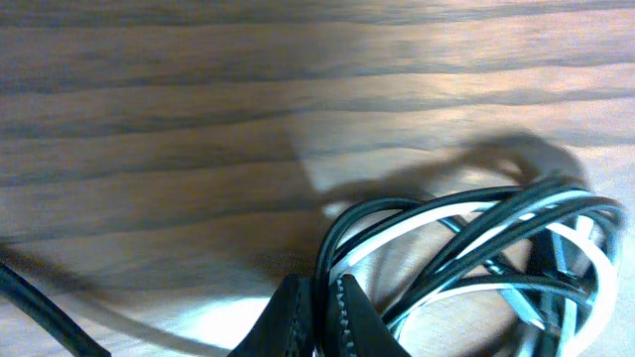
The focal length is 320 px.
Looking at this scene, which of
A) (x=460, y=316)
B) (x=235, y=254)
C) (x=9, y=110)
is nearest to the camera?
(x=9, y=110)

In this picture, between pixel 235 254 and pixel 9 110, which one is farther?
pixel 235 254

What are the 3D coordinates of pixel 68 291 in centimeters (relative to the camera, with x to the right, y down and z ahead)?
(-6.4, 2.8, 8.1)

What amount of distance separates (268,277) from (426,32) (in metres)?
0.09

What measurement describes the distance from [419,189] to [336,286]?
4.1 cm

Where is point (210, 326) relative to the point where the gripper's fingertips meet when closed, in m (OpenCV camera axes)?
(-0.032, 0.011, 0.001)

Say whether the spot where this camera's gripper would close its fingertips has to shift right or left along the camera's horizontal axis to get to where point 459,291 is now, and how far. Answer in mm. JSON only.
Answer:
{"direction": "right", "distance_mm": 48}

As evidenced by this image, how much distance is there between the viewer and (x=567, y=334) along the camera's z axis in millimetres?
121

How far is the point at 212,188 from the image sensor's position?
8.5cm

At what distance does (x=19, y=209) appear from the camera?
7.2 cm

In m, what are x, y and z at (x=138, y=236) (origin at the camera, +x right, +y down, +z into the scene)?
(-0.047, 0.015, 0.082)

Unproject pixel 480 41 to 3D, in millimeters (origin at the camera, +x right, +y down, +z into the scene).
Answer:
(49, -42, 97)

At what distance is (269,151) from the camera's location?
0.284ft

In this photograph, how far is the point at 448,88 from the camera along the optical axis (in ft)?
0.32

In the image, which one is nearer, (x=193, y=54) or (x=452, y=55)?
(x=193, y=54)

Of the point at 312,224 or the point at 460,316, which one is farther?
the point at 460,316

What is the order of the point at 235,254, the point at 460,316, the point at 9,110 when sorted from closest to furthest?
the point at 9,110, the point at 235,254, the point at 460,316

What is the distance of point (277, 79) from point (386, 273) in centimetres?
6.8

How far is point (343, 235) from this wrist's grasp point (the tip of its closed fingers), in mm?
19

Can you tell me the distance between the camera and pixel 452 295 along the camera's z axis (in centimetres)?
10.9

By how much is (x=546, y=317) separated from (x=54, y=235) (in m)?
0.16

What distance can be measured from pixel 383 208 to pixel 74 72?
0.273ft

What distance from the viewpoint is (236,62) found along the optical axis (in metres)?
0.08

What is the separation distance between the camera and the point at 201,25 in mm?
73

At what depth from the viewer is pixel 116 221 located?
0.261 feet

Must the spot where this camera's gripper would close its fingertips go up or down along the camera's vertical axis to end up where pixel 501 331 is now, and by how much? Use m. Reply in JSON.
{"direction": "down", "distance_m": 0.027}

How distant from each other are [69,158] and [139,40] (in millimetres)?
31
